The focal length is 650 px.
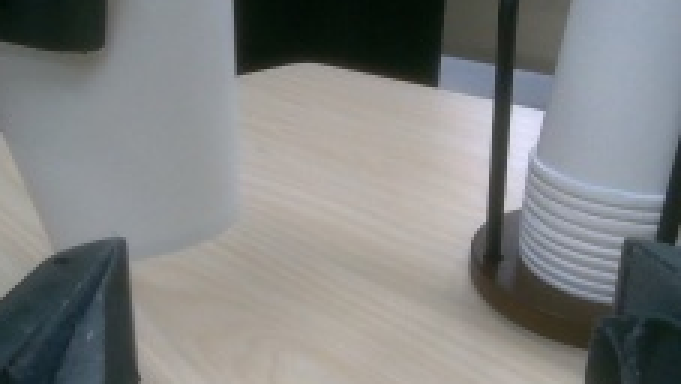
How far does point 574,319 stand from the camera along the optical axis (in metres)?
0.24

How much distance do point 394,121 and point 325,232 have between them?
0.17 metres

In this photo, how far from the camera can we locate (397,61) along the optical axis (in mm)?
1469

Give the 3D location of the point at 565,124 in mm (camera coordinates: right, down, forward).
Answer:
(80, -24, 239)

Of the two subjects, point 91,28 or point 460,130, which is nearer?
point 91,28

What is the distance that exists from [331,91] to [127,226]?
405 mm

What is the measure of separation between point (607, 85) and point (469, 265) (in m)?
0.10

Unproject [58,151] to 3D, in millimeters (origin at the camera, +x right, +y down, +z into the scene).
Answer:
(-68, -10, 154)

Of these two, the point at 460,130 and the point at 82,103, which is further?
the point at 460,130

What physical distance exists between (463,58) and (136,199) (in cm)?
198.3

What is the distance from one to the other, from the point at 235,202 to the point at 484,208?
19.4 centimetres

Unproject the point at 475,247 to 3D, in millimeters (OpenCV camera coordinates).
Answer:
(58, 24, 284)

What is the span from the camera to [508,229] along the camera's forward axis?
0.29 meters

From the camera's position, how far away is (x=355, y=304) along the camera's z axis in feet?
0.87

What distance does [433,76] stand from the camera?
1524 mm

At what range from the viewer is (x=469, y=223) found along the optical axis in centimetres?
33.1

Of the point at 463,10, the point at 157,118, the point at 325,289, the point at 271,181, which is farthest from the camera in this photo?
the point at 463,10

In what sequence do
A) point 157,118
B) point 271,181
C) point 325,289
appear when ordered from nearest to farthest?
point 157,118, point 325,289, point 271,181

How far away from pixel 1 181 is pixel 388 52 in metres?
1.14

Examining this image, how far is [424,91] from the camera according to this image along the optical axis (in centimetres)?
55.3

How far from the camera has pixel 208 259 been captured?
0.997ft

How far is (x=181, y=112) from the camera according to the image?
0.520 feet

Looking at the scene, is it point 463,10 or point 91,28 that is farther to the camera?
point 463,10
